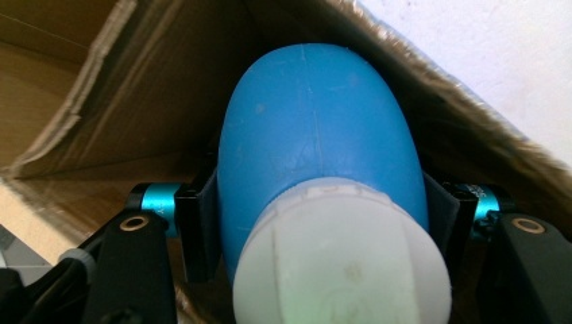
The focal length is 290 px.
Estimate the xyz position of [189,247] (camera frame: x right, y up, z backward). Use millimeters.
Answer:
(-26, -24, -80)

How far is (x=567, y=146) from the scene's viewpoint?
0.210 metres

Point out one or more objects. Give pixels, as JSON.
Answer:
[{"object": "white cap", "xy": [337, 263]}, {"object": "bottle", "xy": [317, 147]}]

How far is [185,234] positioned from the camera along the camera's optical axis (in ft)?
0.258

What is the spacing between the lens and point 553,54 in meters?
0.203

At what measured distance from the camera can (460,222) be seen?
2.96 inches

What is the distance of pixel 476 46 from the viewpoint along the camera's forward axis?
20.8 cm

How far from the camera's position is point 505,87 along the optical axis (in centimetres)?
20.9

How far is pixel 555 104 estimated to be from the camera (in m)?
0.207

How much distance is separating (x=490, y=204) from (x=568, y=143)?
0.201 meters

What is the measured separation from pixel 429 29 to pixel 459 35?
2.1cm

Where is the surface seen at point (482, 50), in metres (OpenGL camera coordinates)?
(0.142, 0.080, -0.208)

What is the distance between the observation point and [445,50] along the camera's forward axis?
0.692ft

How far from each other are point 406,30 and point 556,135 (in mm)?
132
